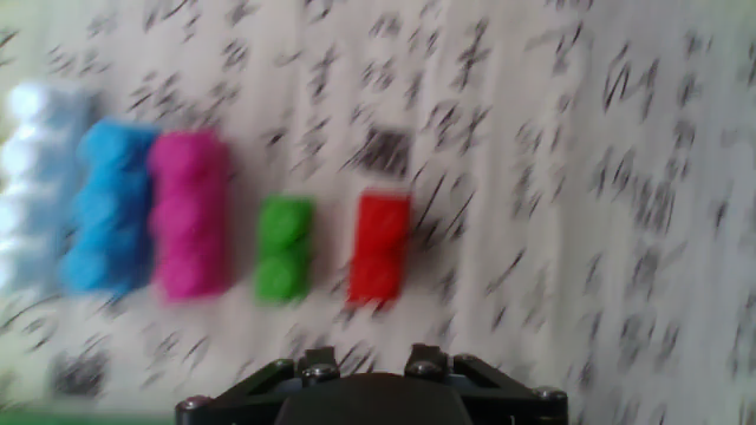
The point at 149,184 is 3 cm above the work surface.
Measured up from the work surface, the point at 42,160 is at 3 cm.
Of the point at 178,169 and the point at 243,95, the point at 178,169 is higher.
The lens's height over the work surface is 35 cm.
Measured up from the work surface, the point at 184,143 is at 6 cm.
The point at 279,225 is 3 cm above the work surface.
